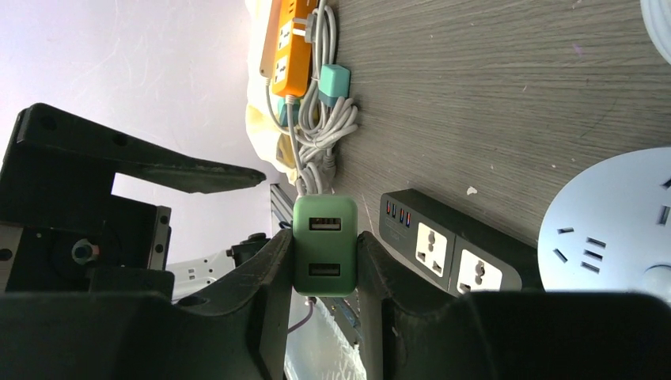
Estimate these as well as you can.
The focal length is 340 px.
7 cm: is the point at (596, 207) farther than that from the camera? Yes
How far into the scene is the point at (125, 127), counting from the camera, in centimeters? 74.0 cm.
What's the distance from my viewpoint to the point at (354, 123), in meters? 0.409 m from the camera.
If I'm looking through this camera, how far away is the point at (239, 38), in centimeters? Maybe 77.6 cm.
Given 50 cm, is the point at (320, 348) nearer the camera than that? No
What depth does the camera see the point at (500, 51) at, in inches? 8.7 in, roughly.
